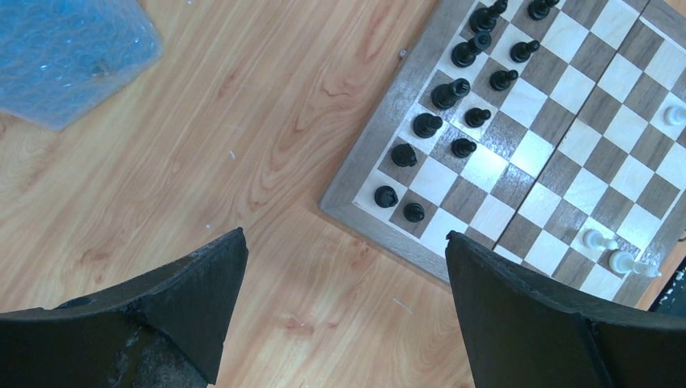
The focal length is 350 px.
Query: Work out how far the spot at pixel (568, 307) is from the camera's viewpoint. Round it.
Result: 3 inches
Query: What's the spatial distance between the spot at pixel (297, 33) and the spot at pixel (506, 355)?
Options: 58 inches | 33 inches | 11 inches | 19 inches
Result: 11 inches
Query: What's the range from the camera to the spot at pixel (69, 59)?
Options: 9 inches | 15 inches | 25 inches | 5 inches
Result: 9 inches
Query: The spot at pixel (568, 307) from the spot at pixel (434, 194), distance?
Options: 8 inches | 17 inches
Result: 8 inches
